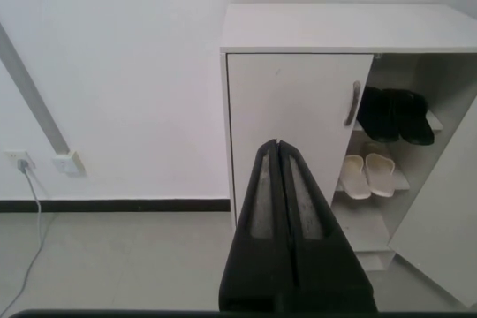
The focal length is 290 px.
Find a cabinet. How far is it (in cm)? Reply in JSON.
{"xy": [369, 26], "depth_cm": 50.2}
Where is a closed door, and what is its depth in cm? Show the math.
Pixel: (291, 124)
Opposite edges: (230, 136), (350, 136)
Size in pixels = 350 − 230 = 120 px
Actual size ≈ 22.5 cm
Distance from the camera = focal length × actual size / size in pixels = 290 × 22.5 / 120 = 54.4 cm
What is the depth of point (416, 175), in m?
0.730
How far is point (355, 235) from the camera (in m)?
0.884
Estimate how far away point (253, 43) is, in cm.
43.1
